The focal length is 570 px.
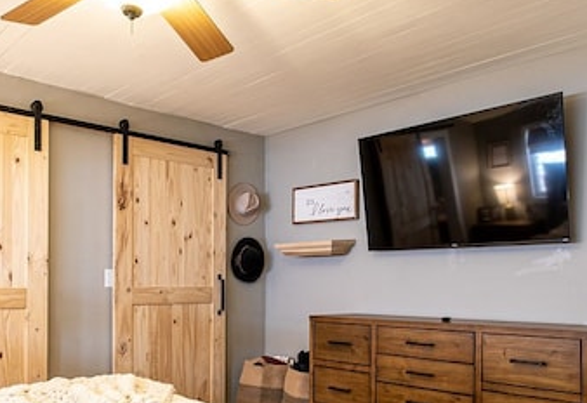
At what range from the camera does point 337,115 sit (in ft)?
13.2

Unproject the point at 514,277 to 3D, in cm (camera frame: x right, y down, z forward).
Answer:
(119, 41, 300)

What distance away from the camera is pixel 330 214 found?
3.97 meters

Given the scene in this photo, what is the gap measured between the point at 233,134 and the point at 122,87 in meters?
1.07

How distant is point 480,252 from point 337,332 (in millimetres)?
927

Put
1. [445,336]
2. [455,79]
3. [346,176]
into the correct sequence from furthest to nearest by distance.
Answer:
[346,176], [455,79], [445,336]

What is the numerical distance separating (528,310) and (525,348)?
0.51 meters

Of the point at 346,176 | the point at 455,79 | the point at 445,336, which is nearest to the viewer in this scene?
the point at 445,336

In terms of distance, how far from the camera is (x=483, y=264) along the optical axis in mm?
3143

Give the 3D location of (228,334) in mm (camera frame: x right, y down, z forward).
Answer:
(-478, 986, 4109)

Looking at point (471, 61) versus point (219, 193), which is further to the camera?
point (219, 193)

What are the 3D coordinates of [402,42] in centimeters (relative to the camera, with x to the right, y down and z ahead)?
(53, -76, 285)

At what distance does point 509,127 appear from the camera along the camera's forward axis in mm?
2937

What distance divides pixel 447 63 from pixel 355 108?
2.85ft

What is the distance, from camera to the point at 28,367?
311 cm

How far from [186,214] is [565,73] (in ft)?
8.08

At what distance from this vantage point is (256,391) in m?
3.81

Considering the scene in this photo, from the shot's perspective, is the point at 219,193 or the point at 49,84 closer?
the point at 49,84

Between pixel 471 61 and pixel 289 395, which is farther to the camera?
pixel 289 395

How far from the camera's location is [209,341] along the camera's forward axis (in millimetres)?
3963

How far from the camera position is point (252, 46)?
2894 mm

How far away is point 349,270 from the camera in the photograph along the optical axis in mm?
3845

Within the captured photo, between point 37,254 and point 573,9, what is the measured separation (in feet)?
9.76
